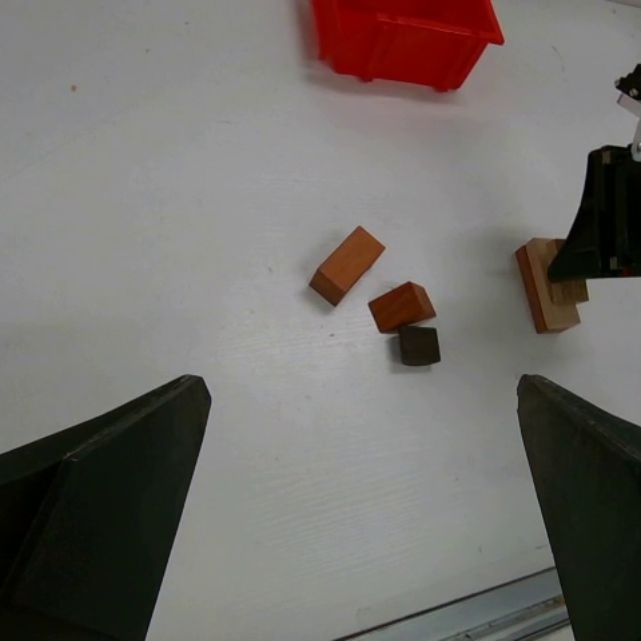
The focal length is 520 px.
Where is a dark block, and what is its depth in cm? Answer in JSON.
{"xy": [419, 341], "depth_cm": 43.2}
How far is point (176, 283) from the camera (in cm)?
39.5
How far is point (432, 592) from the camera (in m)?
0.383
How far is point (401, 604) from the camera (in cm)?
37.3
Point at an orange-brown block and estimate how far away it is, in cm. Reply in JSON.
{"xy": [357, 254], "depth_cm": 42.5}
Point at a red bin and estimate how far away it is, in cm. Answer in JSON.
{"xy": [407, 40], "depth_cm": 49.5}
